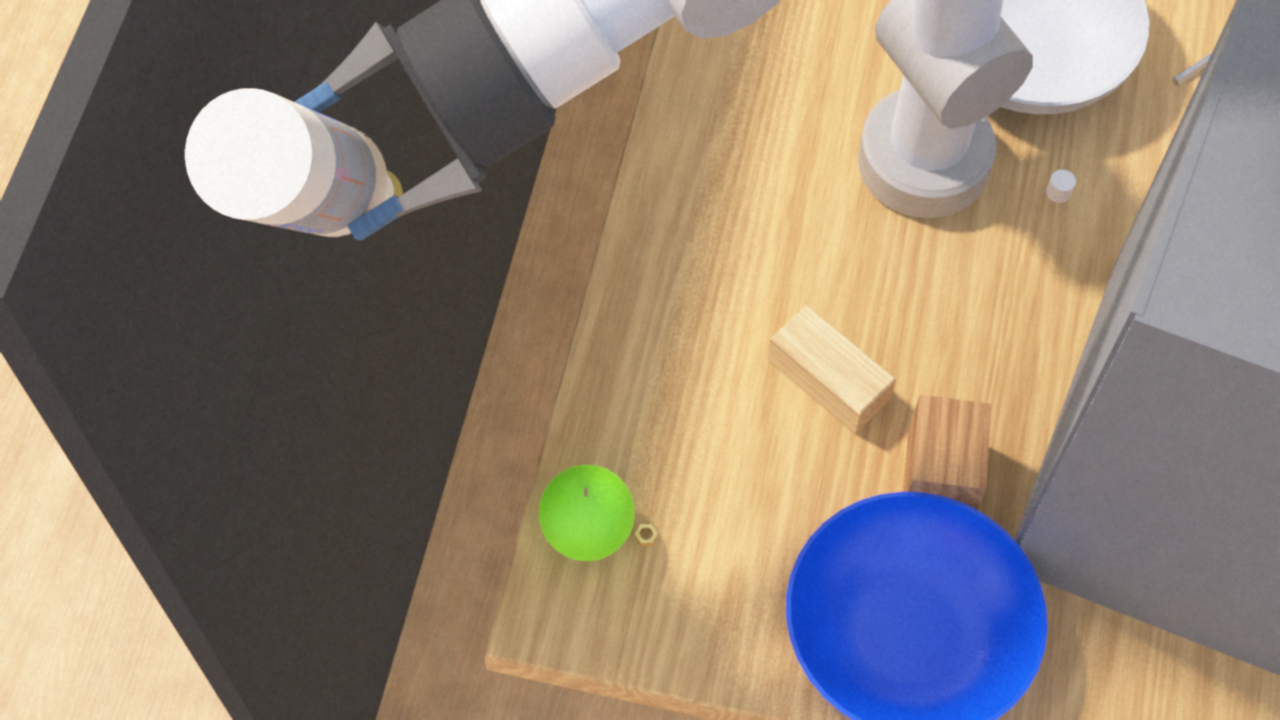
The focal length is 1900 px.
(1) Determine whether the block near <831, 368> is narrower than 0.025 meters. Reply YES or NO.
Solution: NO
